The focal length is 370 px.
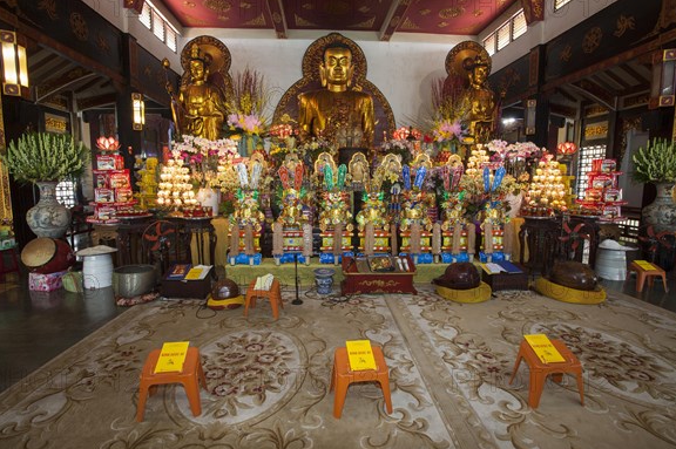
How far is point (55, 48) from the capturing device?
16.7ft

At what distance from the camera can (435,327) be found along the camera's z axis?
3108mm

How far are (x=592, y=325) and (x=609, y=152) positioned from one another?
8013 millimetres

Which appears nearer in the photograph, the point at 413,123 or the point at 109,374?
the point at 109,374

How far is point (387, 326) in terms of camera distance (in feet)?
10.3

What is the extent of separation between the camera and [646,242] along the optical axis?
16.1ft

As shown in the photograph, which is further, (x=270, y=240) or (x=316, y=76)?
(x=316, y=76)

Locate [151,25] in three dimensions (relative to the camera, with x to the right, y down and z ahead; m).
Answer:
(-4.07, -4.36, 7.96)

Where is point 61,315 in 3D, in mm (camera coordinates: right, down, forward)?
(-2569, 851, 3368)

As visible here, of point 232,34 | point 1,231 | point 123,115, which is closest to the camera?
point 1,231

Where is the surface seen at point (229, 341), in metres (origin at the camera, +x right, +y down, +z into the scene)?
(-0.84, 0.91, 2.84)

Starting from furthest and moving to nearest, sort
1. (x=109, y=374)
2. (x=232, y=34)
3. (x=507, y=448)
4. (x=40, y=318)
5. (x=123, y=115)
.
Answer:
(x=232, y=34) > (x=123, y=115) > (x=40, y=318) > (x=109, y=374) > (x=507, y=448)

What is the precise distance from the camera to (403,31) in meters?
9.62

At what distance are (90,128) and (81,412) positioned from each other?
11.2 metres

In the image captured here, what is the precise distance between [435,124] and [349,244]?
415 centimetres

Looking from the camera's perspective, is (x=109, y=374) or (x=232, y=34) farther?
(x=232, y=34)

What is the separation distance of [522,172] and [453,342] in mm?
4284

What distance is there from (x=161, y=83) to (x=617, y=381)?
9520 millimetres

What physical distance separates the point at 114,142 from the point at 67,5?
8.08 ft

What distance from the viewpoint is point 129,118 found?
280 inches

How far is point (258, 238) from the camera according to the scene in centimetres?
459

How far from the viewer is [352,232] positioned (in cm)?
466

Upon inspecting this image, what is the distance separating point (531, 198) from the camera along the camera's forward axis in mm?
5690
